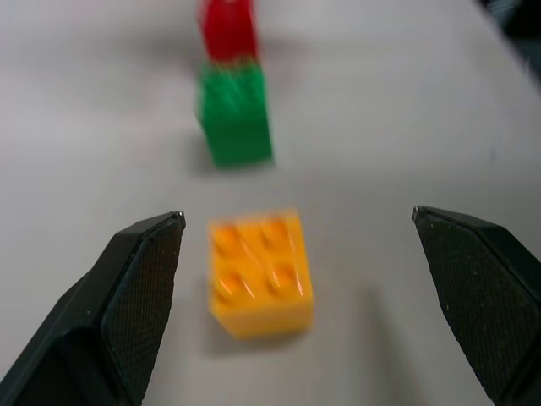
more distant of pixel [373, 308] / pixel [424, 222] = pixel [373, 308]
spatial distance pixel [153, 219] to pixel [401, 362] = 9 cm
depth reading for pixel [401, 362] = 11 cm
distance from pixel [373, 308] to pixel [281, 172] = 8 cm
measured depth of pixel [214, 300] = 10 cm
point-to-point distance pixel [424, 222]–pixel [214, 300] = 7 cm
